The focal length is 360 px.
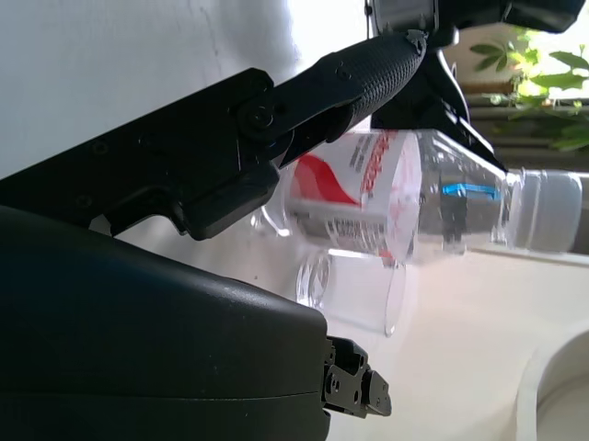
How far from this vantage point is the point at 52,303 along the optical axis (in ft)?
0.158

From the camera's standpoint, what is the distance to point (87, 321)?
5.1 cm
